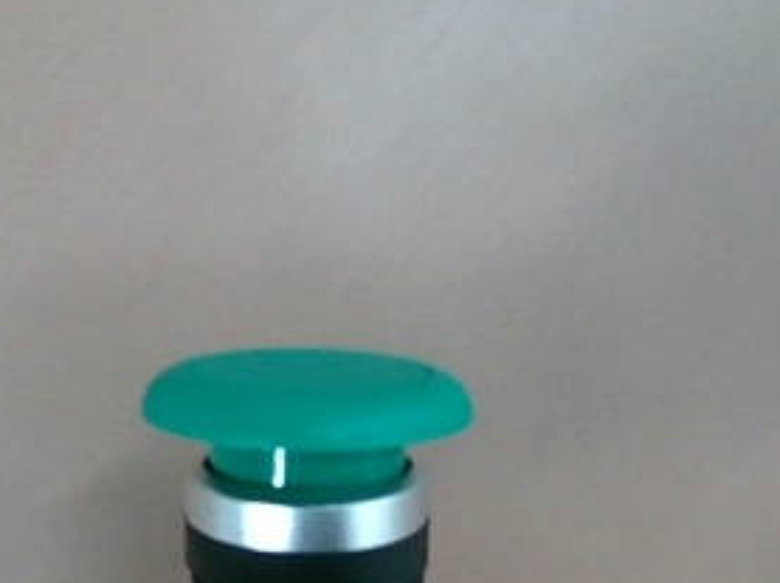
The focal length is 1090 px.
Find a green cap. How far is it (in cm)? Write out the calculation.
Pixel: (308, 409)
Edge pixels: (150, 425), (468, 425)
Size in pixels = 468 - 150 = 318 px
True size ≈ 4.0 cm
Distance from the camera = focal length × true size / size in pixels = 1090 × 4.0 / 318 = 13.7 cm
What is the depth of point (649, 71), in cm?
24.4
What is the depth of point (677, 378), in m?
0.259
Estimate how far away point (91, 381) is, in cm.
25.5
